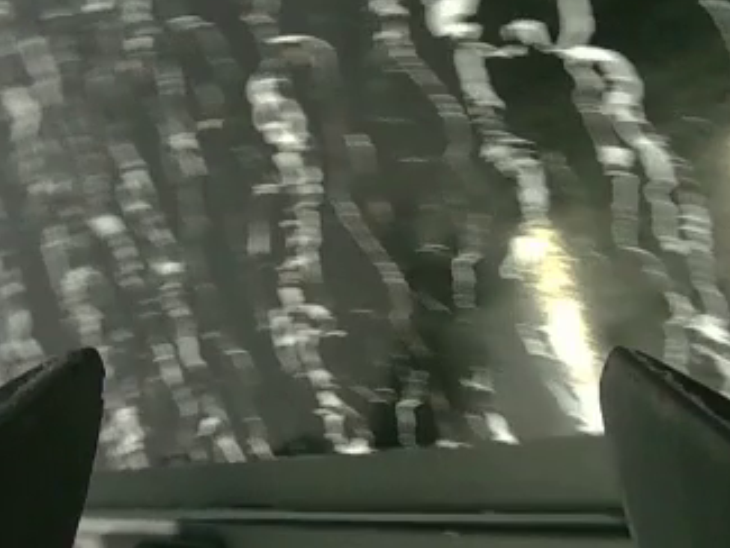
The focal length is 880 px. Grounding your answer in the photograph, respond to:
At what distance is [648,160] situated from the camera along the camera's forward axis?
309 millimetres

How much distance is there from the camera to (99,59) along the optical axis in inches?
22.88

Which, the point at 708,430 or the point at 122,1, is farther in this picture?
the point at 122,1

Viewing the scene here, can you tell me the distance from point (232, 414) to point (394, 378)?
161 millimetres

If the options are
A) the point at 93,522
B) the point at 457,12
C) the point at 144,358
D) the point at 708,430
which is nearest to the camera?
the point at 708,430

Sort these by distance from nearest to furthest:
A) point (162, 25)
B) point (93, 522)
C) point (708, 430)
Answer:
point (708, 430) → point (162, 25) → point (93, 522)

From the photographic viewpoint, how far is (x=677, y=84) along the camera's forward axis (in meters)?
0.294

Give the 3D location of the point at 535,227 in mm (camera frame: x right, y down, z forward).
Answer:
(68, -18, 352)

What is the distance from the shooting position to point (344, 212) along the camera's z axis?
434mm

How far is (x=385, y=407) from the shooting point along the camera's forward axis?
0.446 metres

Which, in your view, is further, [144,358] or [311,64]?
[144,358]

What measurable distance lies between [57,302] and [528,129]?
50.5 cm

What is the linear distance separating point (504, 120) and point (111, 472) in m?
0.510

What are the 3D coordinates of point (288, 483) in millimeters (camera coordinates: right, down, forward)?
(-46, 126, 530)

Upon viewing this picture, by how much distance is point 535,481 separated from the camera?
1.261ft

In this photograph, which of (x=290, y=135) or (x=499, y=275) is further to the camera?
(x=290, y=135)

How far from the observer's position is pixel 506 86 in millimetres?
346

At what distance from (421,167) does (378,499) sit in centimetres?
18.6

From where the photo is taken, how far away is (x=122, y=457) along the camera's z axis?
69.8 cm

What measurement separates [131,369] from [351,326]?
0.855 feet

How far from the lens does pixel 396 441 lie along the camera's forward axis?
0.445m

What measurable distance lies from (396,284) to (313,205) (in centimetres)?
6.5

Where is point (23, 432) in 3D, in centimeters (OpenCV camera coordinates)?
(-4.5, 2.1, 11.5)
